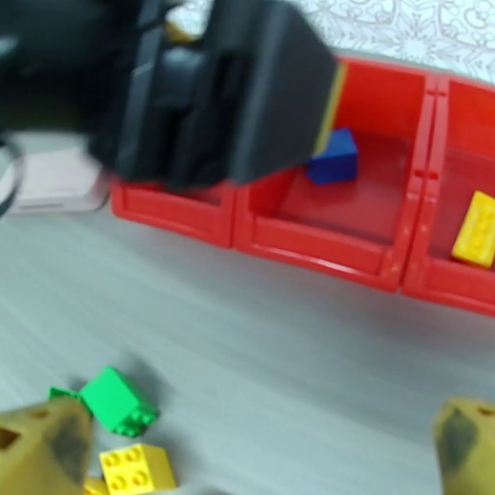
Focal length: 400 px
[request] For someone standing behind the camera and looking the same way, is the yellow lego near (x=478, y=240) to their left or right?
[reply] right
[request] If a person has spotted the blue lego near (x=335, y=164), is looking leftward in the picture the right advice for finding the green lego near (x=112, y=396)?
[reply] yes
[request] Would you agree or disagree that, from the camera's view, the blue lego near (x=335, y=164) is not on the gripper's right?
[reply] disagree
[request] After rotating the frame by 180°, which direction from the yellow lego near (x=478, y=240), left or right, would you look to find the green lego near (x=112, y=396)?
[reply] right
